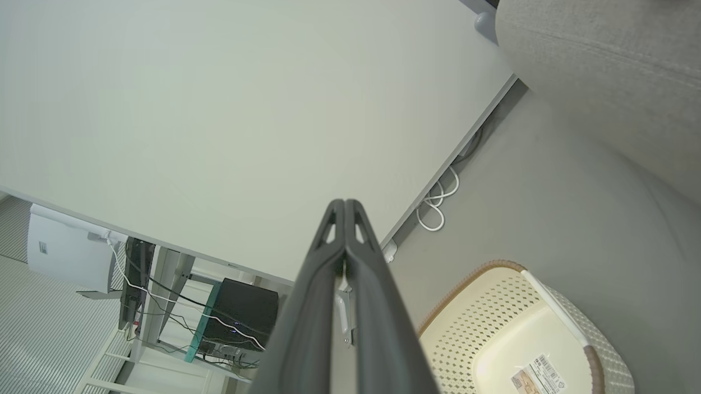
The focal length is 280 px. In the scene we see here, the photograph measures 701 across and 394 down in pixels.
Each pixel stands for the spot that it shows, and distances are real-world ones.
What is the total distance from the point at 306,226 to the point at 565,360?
676 millimetres

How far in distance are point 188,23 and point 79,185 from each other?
558mm

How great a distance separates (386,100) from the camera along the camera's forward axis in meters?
0.674

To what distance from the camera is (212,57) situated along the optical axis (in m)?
0.590

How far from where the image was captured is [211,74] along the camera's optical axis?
0.608 meters

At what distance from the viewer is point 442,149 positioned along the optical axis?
76.2 centimetres

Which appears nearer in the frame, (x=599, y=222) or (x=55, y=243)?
(x=599, y=222)

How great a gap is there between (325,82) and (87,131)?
60.4 cm

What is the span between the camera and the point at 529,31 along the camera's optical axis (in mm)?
297

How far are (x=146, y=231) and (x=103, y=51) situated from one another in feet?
1.665

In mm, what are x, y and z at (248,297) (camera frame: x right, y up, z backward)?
(-784, -771, -2097)

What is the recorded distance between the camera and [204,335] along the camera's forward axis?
1632mm

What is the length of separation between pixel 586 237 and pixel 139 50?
955 mm

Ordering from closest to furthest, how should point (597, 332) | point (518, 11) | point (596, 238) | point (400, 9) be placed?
1. point (518, 11)
2. point (597, 332)
3. point (596, 238)
4. point (400, 9)

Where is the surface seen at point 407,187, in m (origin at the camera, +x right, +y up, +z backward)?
(0.170, 0.029, -0.820)

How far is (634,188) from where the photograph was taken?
428mm

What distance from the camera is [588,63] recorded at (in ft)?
0.740

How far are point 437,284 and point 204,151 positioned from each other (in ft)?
2.335

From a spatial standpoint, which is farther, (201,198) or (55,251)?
(55,251)

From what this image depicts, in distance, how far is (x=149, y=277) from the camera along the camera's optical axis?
3.215 ft

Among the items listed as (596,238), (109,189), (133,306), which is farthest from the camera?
(133,306)

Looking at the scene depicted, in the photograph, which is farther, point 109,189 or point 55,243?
point 55,243

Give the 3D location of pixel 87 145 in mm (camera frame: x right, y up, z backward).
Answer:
(-674, 130, -667)
